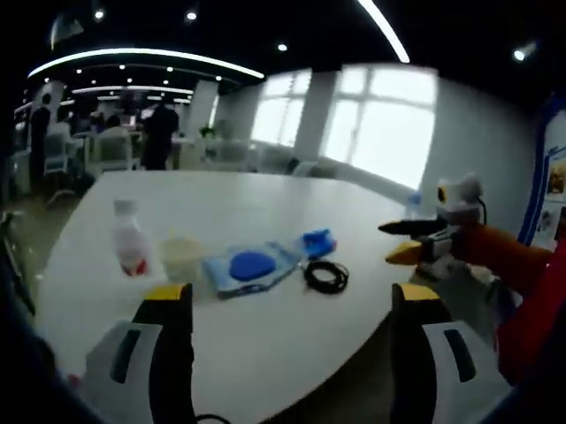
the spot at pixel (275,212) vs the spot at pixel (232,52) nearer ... spot at pixel (275,212)
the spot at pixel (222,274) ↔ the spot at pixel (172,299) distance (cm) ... 28
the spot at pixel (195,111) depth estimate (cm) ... 454
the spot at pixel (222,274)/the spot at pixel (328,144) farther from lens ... spot at pixel (328,144)
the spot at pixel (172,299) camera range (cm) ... 7
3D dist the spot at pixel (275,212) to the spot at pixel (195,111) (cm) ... 551
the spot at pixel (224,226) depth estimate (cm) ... 53
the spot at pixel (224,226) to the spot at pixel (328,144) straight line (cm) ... 284
